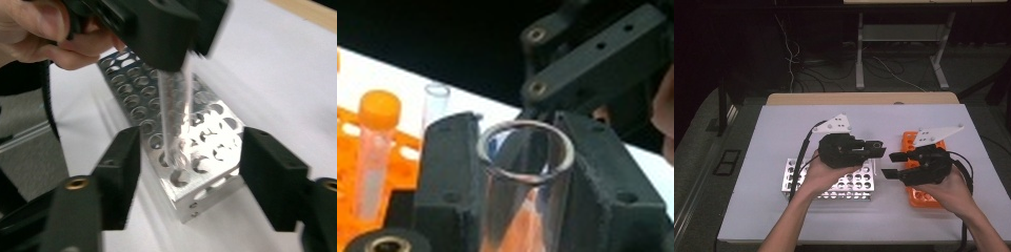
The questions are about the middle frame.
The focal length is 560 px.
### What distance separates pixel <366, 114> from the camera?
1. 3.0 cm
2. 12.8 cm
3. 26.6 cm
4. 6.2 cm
3

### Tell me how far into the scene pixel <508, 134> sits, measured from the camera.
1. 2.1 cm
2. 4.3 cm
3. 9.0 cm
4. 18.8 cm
3

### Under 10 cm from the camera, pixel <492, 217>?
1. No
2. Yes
2

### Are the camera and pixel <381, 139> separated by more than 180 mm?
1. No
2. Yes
2

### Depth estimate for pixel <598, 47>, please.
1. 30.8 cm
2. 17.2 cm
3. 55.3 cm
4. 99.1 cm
2

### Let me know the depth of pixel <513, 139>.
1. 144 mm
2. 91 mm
2

